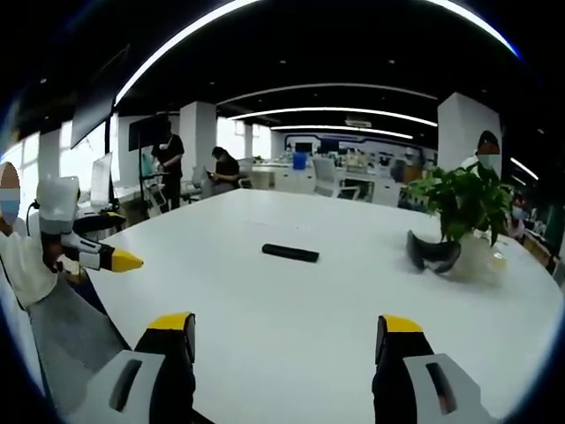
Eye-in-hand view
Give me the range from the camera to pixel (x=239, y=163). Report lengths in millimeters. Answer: Roughly 2827 mm.
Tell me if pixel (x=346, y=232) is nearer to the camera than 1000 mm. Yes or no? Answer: yes
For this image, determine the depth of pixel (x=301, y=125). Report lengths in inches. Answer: Estimated at 189.7 in.
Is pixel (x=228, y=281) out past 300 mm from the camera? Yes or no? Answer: yes
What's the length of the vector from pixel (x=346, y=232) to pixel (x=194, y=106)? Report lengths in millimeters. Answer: Roughly 4186 mm in a straight line.
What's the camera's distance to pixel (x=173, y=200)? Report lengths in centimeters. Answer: It's 227.9 cm away.
